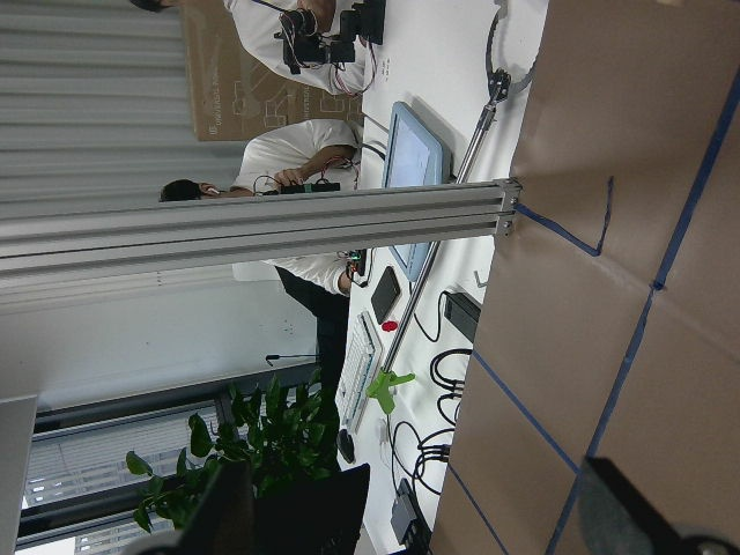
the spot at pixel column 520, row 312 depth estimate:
0.68 meters
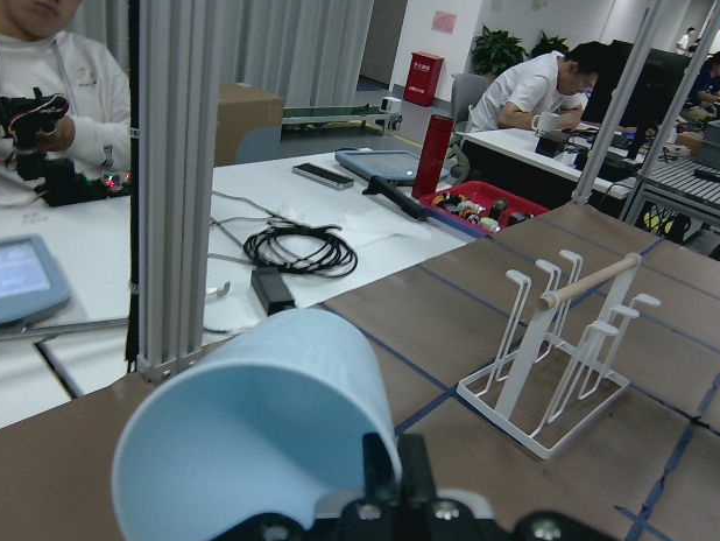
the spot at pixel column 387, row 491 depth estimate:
0.13 meters
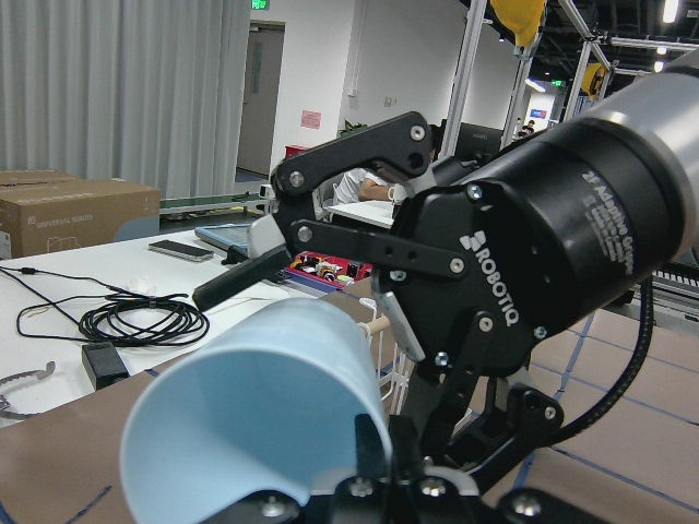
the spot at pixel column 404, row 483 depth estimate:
0.12 meters
